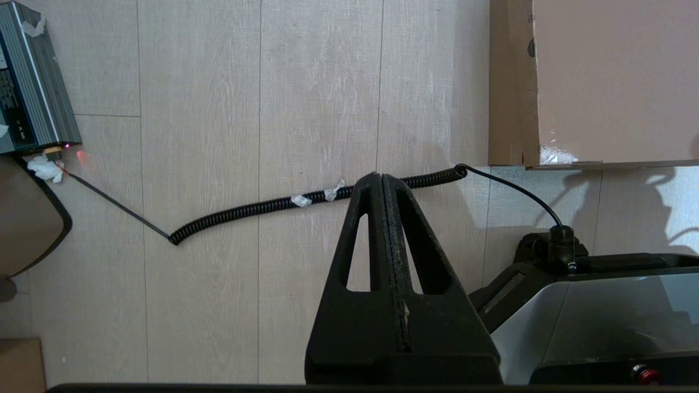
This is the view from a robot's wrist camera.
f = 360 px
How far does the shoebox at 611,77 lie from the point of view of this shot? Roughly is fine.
I'd estimate 48 centimeters.

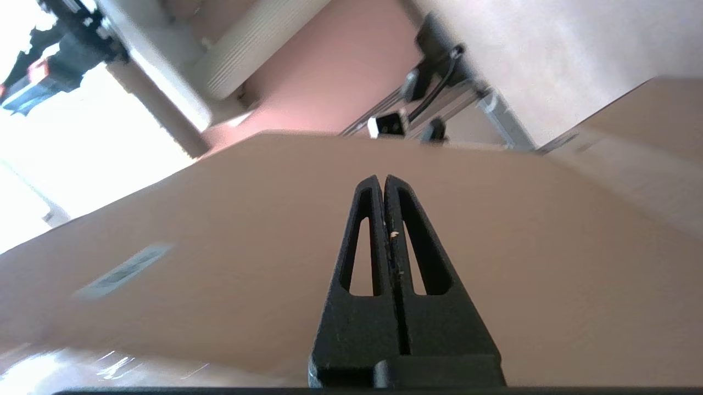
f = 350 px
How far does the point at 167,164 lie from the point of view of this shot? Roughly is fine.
I'd estimate 178 centimeters.

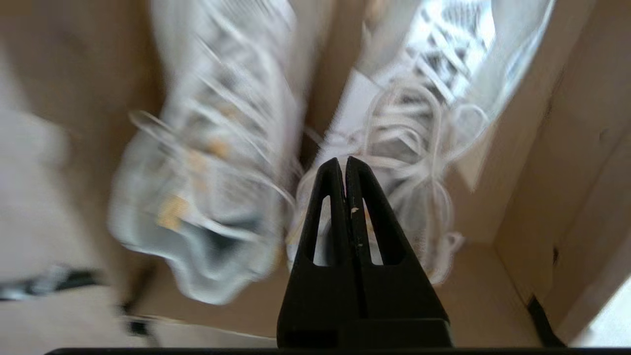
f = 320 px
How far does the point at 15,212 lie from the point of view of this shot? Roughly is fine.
I'd estimate 40 centimeters.

